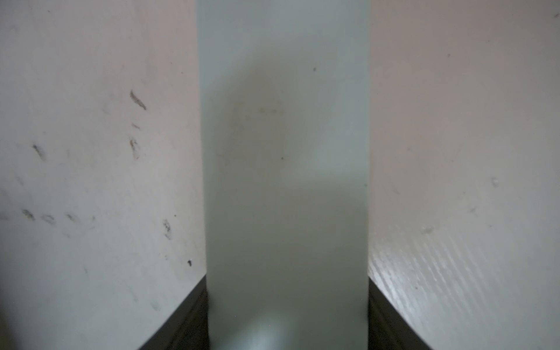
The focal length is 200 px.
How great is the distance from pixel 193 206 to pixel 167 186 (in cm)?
1.8

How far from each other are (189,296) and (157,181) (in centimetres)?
6.3

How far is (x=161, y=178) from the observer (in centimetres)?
10.5

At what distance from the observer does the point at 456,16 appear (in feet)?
0.284

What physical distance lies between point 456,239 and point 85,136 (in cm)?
19.9

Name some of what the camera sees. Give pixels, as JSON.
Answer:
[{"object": "pale grey-green block", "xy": [285, 152]}]

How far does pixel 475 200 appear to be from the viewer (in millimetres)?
89

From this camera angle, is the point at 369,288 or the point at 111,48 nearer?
the point at 369,288

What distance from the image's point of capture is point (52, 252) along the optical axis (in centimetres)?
11.5

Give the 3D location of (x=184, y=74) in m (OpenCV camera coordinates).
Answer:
(-0.053, -0.047, 0.103)

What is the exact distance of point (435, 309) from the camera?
93mm

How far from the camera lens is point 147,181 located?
0.107 meters

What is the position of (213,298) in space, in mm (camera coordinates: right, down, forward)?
(-27, 45, 73)

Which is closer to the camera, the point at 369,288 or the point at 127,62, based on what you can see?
the point at 369,288

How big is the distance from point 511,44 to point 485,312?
0.113 meters

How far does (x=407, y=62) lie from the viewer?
0.090 meters

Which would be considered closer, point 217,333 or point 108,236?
point 217,333

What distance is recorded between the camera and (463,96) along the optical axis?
8.8 centimetres
